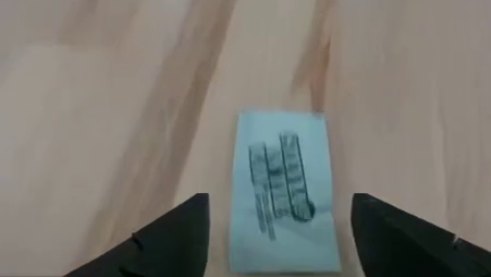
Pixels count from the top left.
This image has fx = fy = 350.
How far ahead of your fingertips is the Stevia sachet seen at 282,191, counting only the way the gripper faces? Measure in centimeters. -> Close to 1.5 centimeters.
